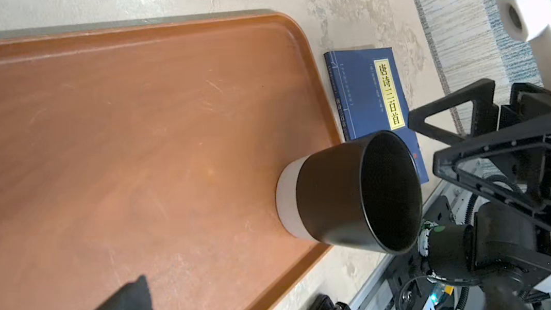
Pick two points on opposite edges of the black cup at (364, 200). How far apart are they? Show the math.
Physical size ≈ 12.2 cm
Edge pixels: (284, 227), (419, 182)
Size in pixels = √((419 − 284)² + (227 − 182)²) = 142 px
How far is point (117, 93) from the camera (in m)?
0.23
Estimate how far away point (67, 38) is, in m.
0.21
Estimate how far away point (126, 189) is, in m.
0.23
